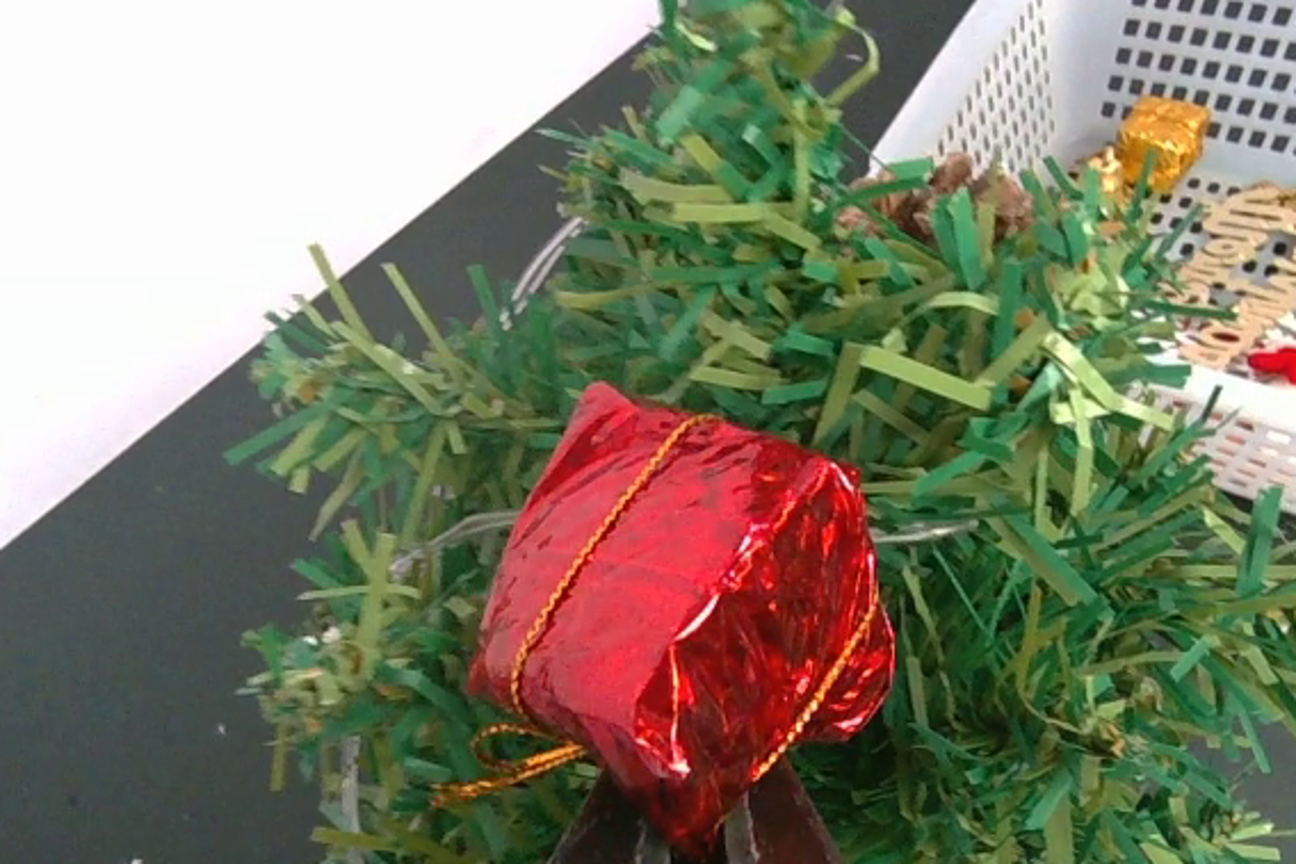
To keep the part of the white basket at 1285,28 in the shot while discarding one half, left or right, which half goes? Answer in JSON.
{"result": "left"}
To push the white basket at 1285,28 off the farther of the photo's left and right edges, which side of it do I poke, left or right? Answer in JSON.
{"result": "right"}
